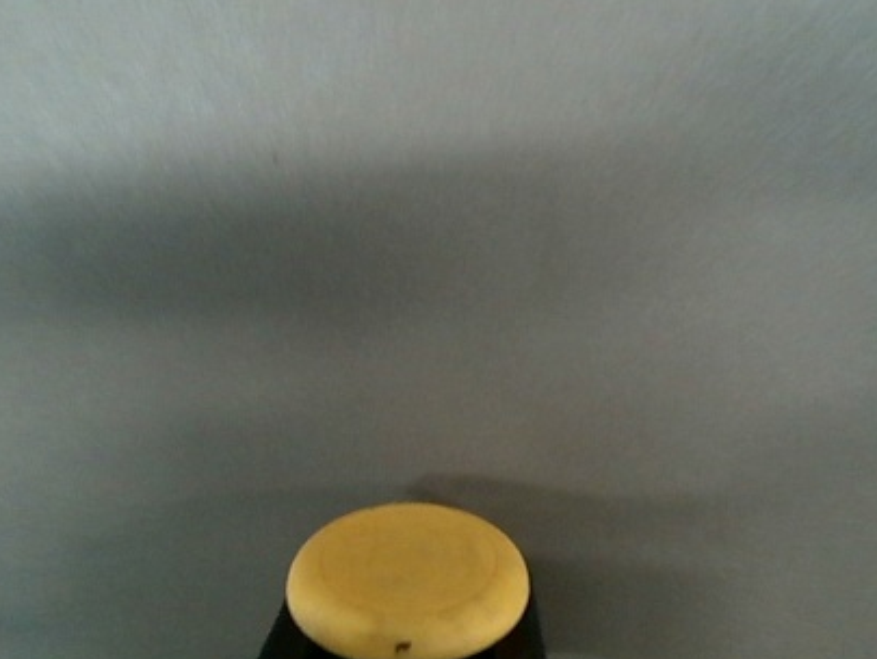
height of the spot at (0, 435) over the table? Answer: Roughly 0.0 inches.
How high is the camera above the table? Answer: Roughly 5.4 inches.
